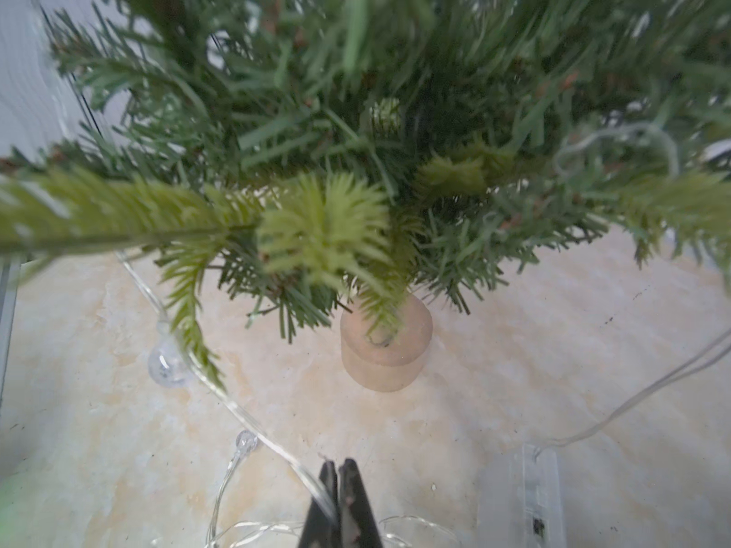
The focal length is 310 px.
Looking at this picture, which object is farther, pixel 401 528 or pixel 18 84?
pixel 18 84

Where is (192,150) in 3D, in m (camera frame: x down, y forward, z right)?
(-0.033, 0.085, -0.050)

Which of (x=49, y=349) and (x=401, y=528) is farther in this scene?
(x=49, y=349)

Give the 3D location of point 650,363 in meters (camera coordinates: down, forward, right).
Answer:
(0.075, 0.293, 0.254)

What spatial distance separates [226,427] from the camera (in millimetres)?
241

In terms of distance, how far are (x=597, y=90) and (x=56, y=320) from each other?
44.9 centimetres

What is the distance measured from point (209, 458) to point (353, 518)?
216mm

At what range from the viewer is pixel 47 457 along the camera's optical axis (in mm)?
220

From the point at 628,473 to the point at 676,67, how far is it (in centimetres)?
27.1

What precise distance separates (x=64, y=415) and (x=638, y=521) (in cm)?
45.2

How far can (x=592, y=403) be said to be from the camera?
26.7 centimetres

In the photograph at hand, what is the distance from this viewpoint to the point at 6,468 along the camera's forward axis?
0.699 ft

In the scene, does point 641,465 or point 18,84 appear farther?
point 18,84

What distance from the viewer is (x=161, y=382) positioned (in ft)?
0.859

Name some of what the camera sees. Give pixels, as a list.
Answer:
- string light (245, 440)

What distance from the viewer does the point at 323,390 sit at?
10.38 inches

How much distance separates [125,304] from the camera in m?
0.313

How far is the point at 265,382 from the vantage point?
0.265m
